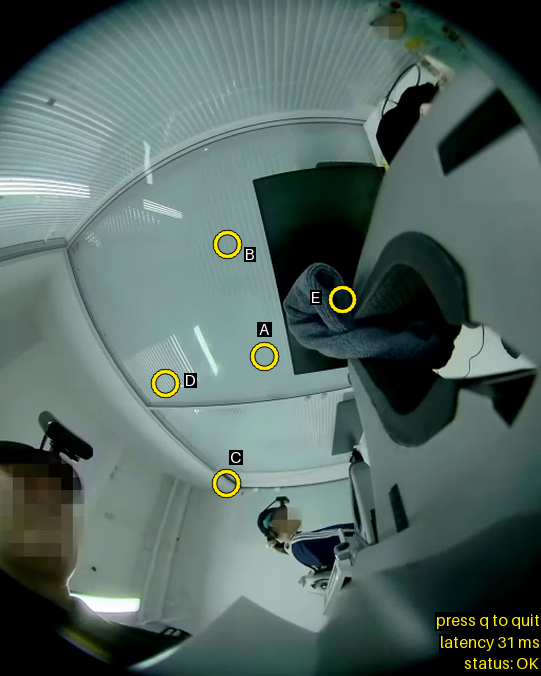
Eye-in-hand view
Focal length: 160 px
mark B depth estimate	553 millimeters.
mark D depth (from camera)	921 millimeters.
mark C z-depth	1856 millimeters.
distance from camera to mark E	95 millimeters.
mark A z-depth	780 millimeters.
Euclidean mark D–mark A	705 millimeters.
